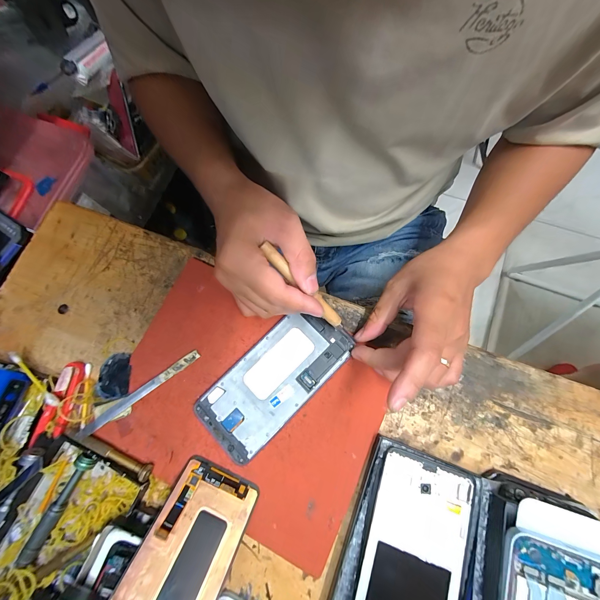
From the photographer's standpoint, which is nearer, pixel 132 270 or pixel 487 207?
pixel 487 207

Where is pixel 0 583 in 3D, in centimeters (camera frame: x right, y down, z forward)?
(-24.7, 23.3, 21.6)

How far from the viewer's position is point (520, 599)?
6.91 inches

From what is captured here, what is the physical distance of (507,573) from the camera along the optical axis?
0.593 feet

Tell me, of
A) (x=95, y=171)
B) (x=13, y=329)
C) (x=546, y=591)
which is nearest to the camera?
(x=546, y=591)

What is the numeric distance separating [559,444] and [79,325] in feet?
1.586

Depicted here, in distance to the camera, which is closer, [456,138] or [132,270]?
[456,138]

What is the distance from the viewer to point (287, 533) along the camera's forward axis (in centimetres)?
22.6

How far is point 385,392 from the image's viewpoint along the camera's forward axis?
248mm

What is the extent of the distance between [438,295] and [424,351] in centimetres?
5.0

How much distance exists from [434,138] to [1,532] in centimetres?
52.5

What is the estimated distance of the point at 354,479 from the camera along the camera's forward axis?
236 mm

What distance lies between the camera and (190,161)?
27.0 cm

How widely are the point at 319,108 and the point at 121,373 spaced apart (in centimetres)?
31.4

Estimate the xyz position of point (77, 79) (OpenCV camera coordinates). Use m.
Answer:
(-0.333, -0.330, 0.392)

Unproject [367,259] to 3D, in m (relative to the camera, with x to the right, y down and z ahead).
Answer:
(0.102, -0.062, 0.398)

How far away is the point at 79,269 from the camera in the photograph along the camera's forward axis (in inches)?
11.58

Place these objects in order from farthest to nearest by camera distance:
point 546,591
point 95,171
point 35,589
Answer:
point 95,171, point 35,589, point 546,591

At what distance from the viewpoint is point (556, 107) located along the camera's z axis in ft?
0.802

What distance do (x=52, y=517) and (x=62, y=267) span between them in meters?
0.239

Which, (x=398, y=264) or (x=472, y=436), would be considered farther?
(x=398, y=264)

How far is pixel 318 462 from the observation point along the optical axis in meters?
0.241

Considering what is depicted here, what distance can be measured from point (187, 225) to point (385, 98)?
72.9 cm
